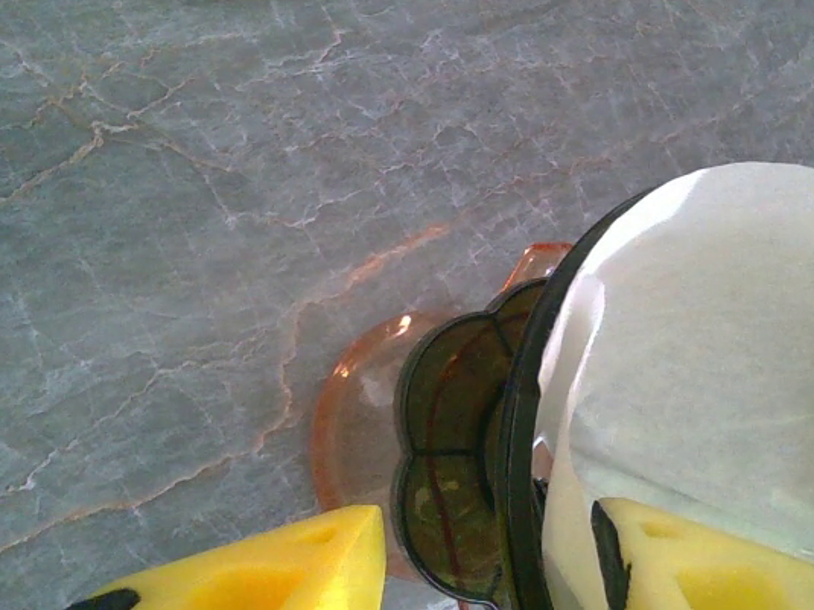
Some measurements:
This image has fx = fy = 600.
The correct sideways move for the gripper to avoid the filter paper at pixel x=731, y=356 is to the left.
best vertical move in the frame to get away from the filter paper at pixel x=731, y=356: down
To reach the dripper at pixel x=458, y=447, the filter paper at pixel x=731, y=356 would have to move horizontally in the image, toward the left.
